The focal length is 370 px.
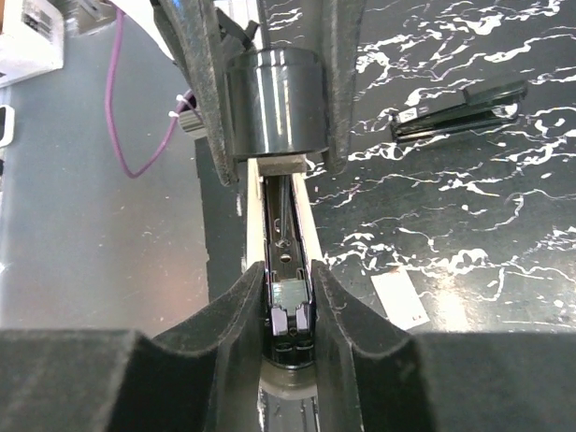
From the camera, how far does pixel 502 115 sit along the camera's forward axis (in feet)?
1.44

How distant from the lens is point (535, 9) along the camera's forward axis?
470 mm

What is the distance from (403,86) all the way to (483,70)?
0.330 feet

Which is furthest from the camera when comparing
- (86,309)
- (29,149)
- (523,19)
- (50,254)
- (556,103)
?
(29,149)

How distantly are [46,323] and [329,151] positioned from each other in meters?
0.60

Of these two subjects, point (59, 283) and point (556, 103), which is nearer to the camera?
point (556, 103)

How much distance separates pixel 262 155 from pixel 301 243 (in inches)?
2.40

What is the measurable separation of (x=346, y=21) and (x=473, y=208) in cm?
38.8

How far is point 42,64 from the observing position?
2.196ft

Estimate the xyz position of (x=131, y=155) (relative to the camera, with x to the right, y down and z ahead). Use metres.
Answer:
(-0.248, -0.096, 0.584)

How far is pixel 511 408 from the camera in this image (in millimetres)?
29

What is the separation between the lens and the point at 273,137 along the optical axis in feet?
0.28

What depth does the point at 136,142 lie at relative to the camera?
1.928 ft

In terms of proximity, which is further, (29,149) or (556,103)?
(29,149)

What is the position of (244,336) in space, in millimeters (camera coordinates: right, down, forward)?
(-10, 28, 86)

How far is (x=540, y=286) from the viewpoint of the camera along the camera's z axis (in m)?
0.38

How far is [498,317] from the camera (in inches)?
15.24

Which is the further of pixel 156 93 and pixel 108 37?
pixel 108 37

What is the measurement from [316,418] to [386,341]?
39.9 centimetres

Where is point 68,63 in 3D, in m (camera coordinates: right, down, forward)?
(-0.409, -0.285, 0.685)

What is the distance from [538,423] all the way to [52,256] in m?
0.67

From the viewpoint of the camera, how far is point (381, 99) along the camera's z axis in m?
0.49

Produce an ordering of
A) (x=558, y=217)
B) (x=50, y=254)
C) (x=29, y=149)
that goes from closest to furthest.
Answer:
(x=558, y=217), (x=50, y=254), (x=29, y=149)
